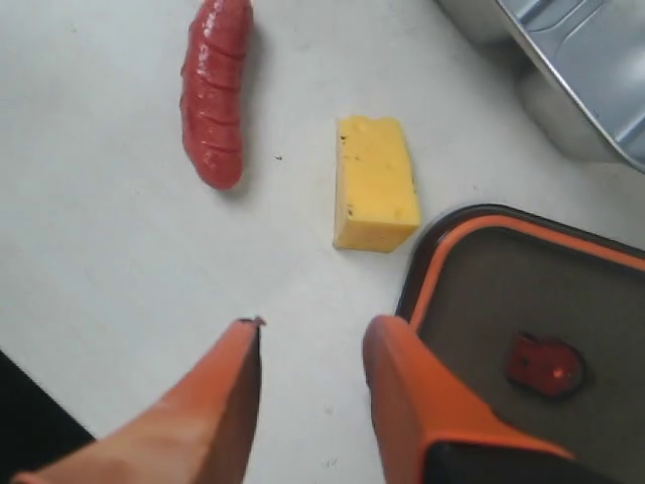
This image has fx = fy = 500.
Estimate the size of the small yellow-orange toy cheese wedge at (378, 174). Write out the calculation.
True size ≈ 6.9 cm
Edge pixels: (376, 251), (381, 118)
Apparent size = sqrt((381 - 376)^2 + (251 - 118)^2) = 133 px
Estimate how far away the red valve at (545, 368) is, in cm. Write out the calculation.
True size ≈ 3.2 cm
Edge pixels: (537, 393), (556, 338)
Apparent size = sqrt((556 - 537)^2 + (393 - 338)^2) = 58 px
Depth = focal length * true size / apparent size = 500 * 3.2 / 58 = 27.6 cm
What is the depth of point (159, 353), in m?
0.257
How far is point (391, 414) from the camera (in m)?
0.098
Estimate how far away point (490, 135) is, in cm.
27.3
